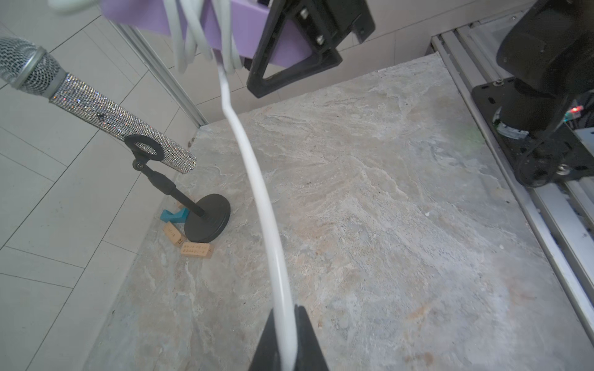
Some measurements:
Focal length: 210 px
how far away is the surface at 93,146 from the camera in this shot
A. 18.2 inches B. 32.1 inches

A. 18.2 inches

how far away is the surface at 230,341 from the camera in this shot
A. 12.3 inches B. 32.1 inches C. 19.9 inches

A. 12.3 inches

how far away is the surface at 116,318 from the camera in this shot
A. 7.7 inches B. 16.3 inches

B. 16.3 inches

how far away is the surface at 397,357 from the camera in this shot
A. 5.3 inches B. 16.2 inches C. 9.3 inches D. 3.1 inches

C. 9.3 inches

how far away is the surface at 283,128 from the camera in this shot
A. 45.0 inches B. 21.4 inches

B. 21.4 inches

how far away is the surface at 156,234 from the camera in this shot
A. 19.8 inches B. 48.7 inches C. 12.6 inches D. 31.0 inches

A. 19.8 inches

